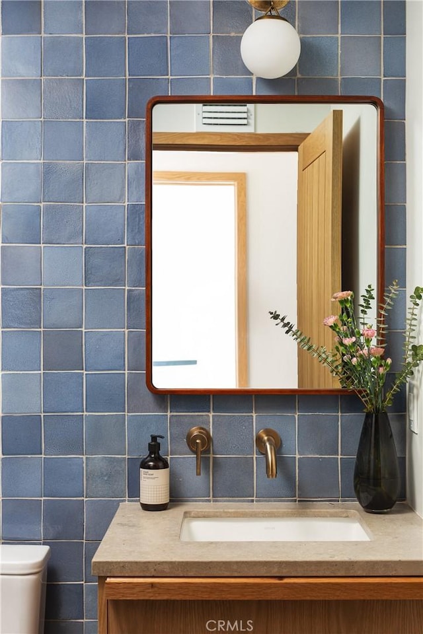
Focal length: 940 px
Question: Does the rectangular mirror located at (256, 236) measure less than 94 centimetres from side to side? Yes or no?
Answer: yes

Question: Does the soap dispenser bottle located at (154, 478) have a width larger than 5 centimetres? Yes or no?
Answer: yes

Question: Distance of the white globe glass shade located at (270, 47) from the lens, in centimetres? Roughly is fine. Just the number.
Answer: 226

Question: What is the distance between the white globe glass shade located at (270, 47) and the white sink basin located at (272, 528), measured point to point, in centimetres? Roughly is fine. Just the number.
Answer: 117

